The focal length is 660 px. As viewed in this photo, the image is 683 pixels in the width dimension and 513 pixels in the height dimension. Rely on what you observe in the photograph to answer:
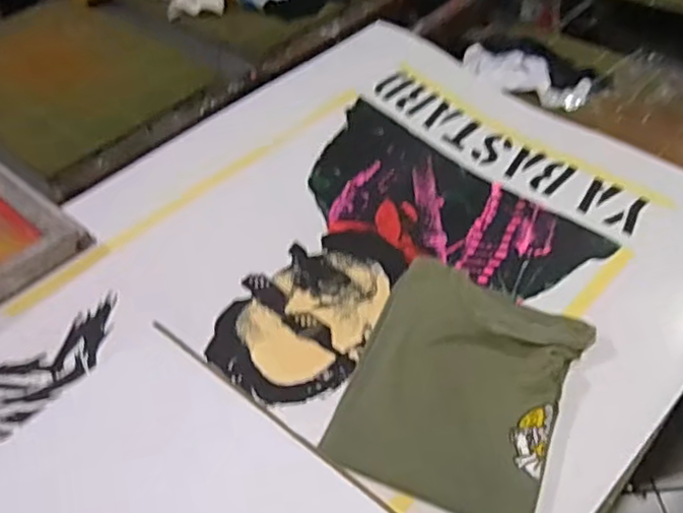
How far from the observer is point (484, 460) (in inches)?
25.30

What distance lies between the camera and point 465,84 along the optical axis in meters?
1.143

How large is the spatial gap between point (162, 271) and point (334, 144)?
1.110 ft

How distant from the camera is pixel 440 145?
1040 millimetres

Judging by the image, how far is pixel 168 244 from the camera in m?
0.877

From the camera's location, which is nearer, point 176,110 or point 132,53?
point 176,110

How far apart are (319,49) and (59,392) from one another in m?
0.767

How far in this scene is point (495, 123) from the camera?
1.078 m

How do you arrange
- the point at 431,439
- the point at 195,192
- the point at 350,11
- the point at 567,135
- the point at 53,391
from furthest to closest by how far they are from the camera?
the point at 350,11, the point at 567,135, the point at 195,192, the point at 53,391, the point at 431,439

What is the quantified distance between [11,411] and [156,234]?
284mm

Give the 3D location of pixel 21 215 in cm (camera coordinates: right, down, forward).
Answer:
(-43.9, -5.6, 89.3)

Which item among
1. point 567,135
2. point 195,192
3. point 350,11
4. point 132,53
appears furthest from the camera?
point 132,53

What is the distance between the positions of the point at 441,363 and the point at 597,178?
0.448 meters

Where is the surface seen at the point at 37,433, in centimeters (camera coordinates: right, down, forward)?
(-33.6, 19.5, 71.6)

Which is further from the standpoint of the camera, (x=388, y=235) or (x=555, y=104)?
(x=555, y=104)

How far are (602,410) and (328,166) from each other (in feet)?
1.657

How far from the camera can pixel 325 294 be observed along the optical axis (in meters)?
0.854

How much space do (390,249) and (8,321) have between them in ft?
1.617

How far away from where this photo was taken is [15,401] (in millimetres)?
743

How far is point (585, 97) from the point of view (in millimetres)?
1134

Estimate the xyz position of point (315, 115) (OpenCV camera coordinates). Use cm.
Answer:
(-4.4, -23.0, 107.4)

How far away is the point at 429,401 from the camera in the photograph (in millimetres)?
672

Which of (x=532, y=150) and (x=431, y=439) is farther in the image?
(x=532, y=150)
